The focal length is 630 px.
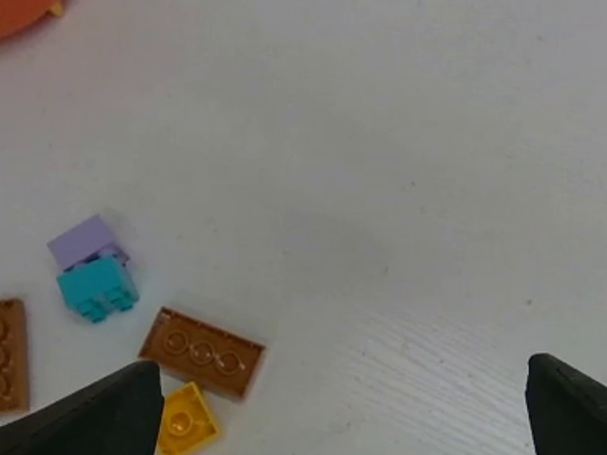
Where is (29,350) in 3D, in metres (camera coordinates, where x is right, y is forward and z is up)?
(-0.155, 0.368, -0.070)

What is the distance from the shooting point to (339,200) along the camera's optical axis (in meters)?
0.39

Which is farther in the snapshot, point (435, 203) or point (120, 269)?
point (435, 203)

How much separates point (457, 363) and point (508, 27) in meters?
0.24

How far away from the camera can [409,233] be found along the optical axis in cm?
38.4

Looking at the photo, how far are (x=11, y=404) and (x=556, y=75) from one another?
39.1 cm

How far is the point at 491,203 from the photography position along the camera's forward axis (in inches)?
15.30

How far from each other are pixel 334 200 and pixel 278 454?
0.15 metres

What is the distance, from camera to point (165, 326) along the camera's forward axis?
36.2cm

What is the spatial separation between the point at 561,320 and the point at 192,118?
0.26m

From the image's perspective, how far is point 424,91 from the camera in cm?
42.2

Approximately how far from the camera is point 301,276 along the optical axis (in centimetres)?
37.7

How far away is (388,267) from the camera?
1.234ft

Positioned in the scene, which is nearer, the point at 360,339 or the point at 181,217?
the point at 360,339

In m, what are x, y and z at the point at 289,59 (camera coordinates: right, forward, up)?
(-0.008, 0.435, 0.111)

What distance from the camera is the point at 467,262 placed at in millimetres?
375

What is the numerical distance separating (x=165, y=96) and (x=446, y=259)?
0.21 m

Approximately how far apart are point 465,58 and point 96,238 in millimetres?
263

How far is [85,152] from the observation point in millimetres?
415

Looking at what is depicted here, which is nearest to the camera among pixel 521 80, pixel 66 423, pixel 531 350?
pixel 66 423

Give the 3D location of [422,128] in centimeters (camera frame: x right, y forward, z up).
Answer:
(7.7, 41.1, 6.4)

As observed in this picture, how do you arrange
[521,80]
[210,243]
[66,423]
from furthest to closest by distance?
[521,80]
[210,243]
[66,423]
